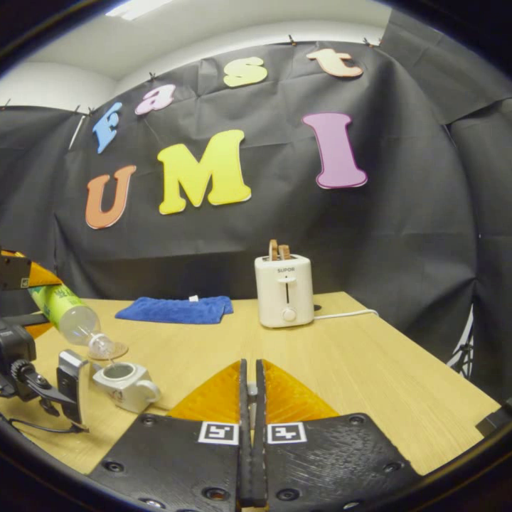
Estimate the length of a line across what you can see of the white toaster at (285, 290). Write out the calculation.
Physical size ≈ 11.9 cm
Edges: (257, 293), (312, 288)
Apparent size = √((312 − 257)² + (293 − 288)²) = 55 px
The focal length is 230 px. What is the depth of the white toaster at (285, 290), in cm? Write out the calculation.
Depth = focal length × physical size / apparent size = 230 × 11.9 / 55 = 49.8 cm
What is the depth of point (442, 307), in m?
0.491
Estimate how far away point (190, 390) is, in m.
0.251
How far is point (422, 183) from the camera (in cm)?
50.7
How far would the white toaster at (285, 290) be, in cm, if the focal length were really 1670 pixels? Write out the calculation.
Depth = focal length × physical size / apparent size = 1670 × 11.9 / 55 = 361.3 cm
